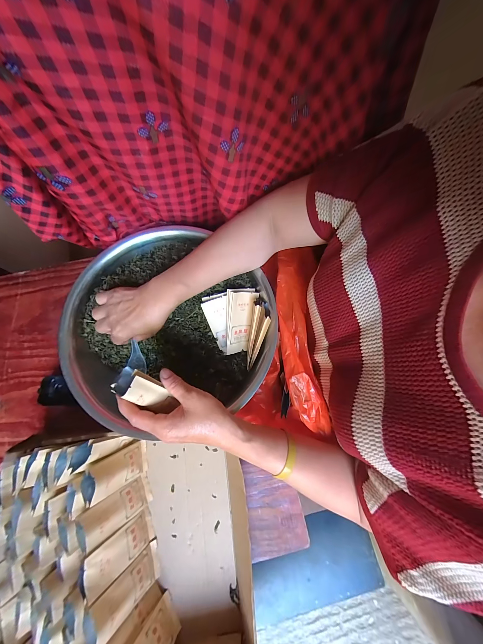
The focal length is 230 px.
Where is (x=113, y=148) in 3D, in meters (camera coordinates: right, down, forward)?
(-0.149, -0.202, 0.267)

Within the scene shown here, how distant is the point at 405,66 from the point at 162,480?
0.627m

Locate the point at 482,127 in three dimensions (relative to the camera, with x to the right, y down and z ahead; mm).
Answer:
(168, -136, 160)

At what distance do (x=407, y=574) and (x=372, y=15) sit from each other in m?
0.517

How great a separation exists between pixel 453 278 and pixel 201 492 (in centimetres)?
46.0

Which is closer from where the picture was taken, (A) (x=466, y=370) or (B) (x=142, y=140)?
(A) (x=466, y=370)

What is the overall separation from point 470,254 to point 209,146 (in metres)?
0.270

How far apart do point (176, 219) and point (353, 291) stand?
33.9cm

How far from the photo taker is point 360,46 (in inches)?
7.89

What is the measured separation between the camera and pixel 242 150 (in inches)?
11.23

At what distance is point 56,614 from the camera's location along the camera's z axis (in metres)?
0.284

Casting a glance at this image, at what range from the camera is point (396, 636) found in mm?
812

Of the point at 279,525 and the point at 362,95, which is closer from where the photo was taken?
the point at 362,95

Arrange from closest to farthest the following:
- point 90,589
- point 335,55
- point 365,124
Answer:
point 335,55 → point 365,124 → point 90,589

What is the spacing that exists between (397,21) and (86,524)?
63.2 centimetres

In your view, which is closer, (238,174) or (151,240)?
(238,174)

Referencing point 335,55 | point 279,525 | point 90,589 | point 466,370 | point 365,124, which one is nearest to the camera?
point 466,370

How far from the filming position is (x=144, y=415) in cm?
27.4

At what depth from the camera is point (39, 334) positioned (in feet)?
1.494

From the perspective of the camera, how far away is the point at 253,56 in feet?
0.670

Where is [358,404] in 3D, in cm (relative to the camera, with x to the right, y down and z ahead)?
(12.7, 8.9, 24.9)

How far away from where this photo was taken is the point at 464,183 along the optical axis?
0.172 m

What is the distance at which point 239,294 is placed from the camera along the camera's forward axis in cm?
37.5
